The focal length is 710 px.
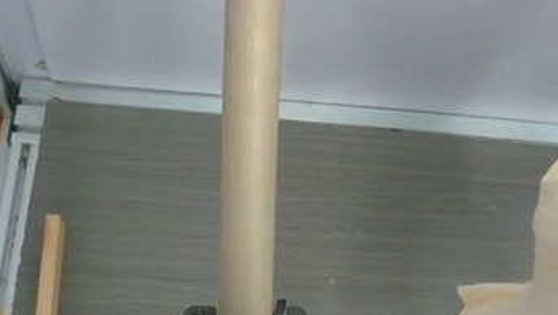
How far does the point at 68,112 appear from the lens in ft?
2.190

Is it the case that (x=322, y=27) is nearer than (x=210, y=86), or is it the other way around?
(x=322, y=27)

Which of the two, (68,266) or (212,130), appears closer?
(68,266)

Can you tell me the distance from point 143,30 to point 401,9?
0.216 metres

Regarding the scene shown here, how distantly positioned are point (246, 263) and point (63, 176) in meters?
0.552

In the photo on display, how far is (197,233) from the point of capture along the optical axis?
0.626 metres

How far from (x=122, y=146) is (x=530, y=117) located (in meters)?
0.401

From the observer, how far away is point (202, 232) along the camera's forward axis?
2.056 ft

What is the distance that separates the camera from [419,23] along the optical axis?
0.606 meters

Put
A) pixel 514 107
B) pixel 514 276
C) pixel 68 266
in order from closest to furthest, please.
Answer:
pixel 68 266 < pixel 514 276 < pixel 514 107

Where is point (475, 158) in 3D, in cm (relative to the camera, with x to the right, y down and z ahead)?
(18.8, 0.2, 69.7)

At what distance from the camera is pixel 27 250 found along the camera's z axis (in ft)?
1.970

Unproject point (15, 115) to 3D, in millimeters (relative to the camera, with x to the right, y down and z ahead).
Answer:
(-251, -39, 671)

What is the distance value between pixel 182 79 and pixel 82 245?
0.183 meters

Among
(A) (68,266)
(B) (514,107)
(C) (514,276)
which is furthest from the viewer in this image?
(B) (514,107)

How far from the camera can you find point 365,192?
2.182 ft

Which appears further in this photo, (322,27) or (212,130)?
(212,130)

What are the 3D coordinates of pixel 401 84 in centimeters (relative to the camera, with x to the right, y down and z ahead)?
(11.3, -6.6, 68.0)

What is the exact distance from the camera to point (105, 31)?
0.622 meters

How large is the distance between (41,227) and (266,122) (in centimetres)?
53.8

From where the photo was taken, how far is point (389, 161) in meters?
0.683

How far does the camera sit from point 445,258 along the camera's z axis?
64.5 cm

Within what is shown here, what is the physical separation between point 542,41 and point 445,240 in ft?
0.619
